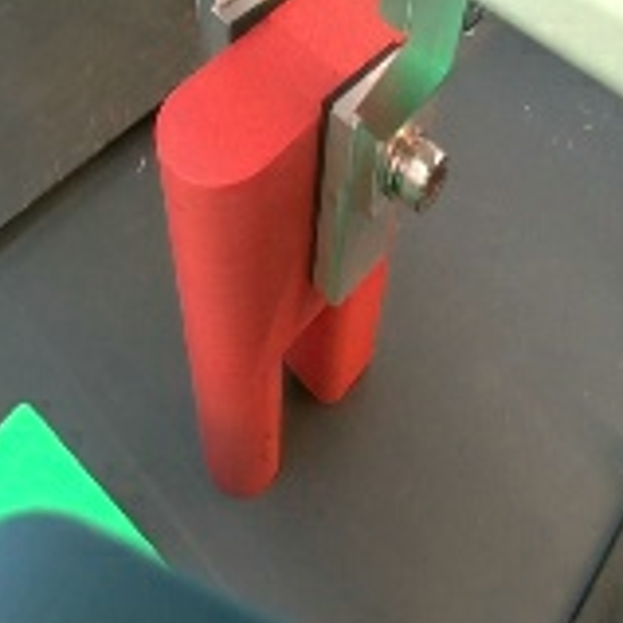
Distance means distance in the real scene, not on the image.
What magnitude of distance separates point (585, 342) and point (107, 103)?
19.2 cm

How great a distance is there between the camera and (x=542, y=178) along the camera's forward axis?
25.5cm

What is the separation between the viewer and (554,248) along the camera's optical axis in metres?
0.238

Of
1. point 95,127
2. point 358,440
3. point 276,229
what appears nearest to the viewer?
point 276,229

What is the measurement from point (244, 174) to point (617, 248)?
0.175m

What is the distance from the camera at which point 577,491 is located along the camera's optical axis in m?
0.193

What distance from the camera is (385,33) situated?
138 millimetres

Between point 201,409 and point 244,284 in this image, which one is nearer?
point 244,284

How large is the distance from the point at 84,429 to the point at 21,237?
0.074 m

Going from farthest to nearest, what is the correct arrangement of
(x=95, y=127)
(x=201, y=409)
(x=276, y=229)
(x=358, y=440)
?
(x=95, y=127), (x=358, y=440), (x=201, y=409), (x=276, y=229)

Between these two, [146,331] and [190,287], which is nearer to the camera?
[190,287]

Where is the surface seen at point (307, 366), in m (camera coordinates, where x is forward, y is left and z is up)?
(0.198, 0.002, -0.013)

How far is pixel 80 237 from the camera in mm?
233

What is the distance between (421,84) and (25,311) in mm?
160

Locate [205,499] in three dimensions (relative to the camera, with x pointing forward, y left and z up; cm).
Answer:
(18.6, 3.3, -4.4)

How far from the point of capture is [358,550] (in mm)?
181

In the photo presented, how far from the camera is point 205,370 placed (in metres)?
0.159

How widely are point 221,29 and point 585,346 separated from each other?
0.495ft

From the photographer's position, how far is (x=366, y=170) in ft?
0.422

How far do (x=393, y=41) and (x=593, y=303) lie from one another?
12.9 cm

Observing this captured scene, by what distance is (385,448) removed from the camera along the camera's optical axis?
7.75 inches

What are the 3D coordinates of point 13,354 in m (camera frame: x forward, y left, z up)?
(0.208, 0.105, -0.011)

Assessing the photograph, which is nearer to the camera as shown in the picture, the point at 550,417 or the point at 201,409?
the point at 201,409
